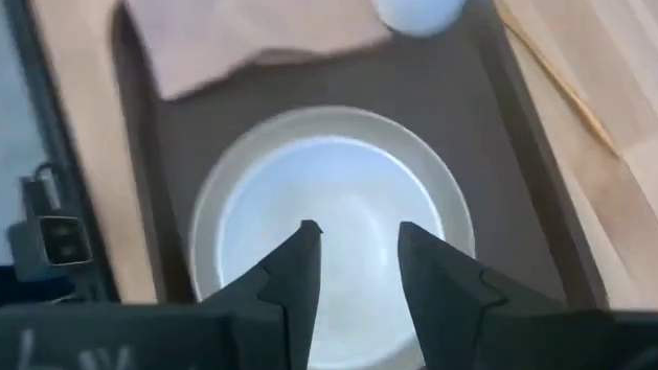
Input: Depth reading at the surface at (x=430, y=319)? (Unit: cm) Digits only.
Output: 8.1
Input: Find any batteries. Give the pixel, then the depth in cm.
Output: can't see any batteries
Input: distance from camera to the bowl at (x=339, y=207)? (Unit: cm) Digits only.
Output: 29.2
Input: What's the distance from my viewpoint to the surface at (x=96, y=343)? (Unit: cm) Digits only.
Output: 3.4
